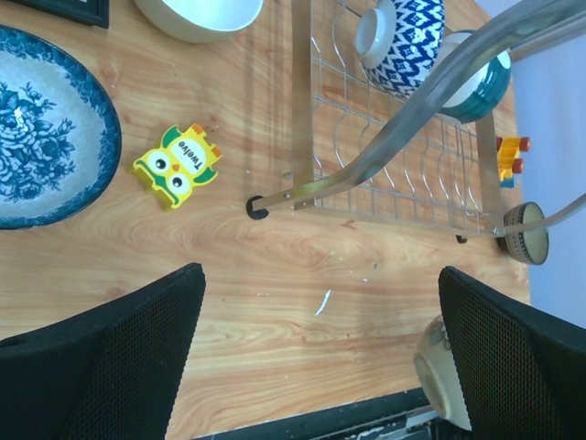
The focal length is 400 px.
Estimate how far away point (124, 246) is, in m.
0.30
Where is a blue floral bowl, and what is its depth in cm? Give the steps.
Pixel: (24, 123)
Edge pixels: (23, 32), (23, 227)
Size in the image = 227 - 32 = 195 px
True size ≈ 11.6 cm
Distance = focal length × true size / size in the image = 400 × 11.6 / 195 = 23.8 cm
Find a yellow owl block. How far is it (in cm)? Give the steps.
Pixel: (172, 169)
Edge pixels: (149, 192), (205, 141)
Size in the image = √((205 - 149)² + (192 - 141)²) = 76 px
True size ≈ 6.5 cm
Distance = focal length × true size / size in the image = 400 × 6.5 / 76 = 34.2 cm
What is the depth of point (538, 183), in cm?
84.3
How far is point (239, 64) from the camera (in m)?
0.40
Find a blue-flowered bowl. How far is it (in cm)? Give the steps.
Pixel: (398, 36)
Edge pixels: (356, 49), (439, 49)
Size in the image = 439 - 356 = 83 px
True size ≈ 8.8 cm
Distance = focal length × true size / size in the image = 400 × 8.8 / 83 = 42.4 cm
